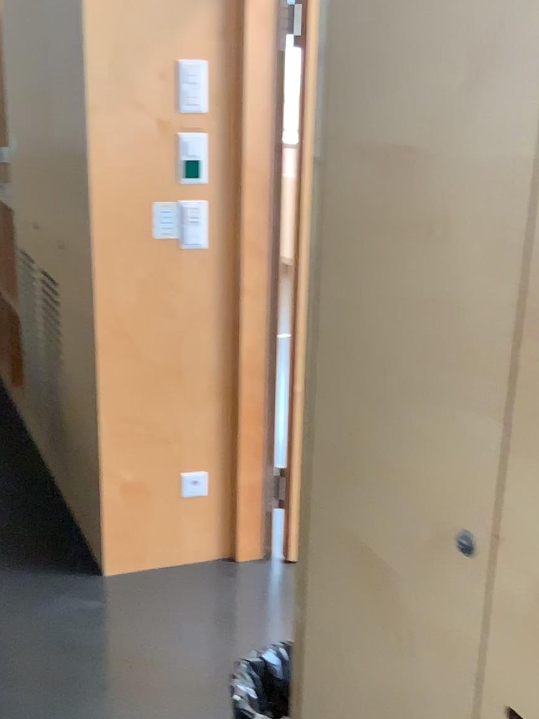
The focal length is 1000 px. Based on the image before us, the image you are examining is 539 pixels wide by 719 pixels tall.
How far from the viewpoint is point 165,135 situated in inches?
122

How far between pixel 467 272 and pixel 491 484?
0.82 feet

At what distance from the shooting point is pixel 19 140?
4283 millimetres

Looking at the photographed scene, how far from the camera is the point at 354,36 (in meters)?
1.42

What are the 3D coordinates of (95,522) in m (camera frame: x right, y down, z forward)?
(-0.59, 0.55, 3.35)

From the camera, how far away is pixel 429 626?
51.8 inches

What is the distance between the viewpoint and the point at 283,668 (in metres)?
1.87

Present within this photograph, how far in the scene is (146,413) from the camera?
3297 millimetres

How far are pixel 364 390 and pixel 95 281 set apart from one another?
183 centimetres

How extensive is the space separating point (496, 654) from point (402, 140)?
65 centimetres

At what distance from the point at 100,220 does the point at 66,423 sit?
88 cm

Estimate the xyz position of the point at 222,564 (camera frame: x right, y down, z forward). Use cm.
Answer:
(-17, 72, 350)

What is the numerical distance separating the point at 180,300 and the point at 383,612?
1934 millimetres

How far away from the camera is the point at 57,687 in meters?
2.69

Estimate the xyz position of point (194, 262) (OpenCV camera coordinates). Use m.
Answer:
(-0.24, -0.30, 3.23)

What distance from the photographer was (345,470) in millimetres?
1532

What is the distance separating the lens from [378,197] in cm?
138
